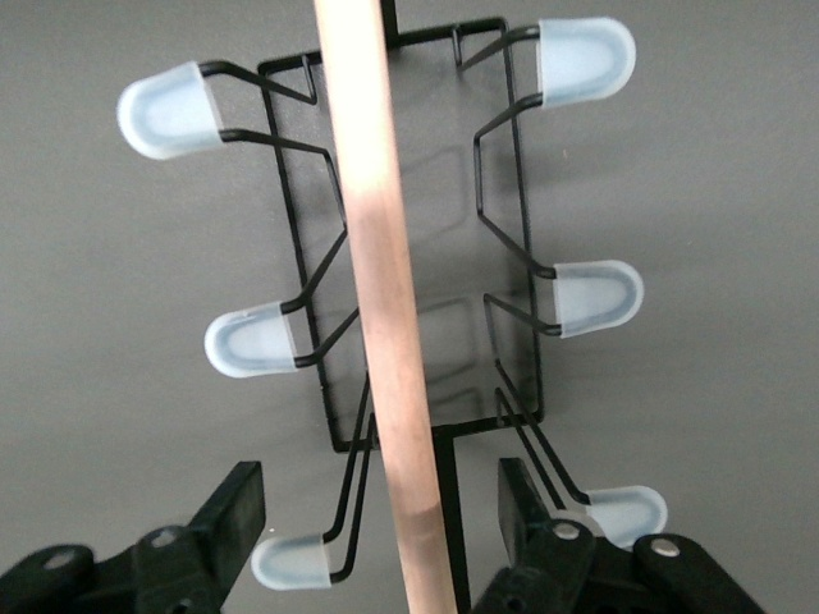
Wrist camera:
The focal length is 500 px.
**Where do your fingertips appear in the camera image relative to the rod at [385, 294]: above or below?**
below

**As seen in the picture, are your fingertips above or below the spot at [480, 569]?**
above

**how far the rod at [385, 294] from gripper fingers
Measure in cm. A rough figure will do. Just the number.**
8

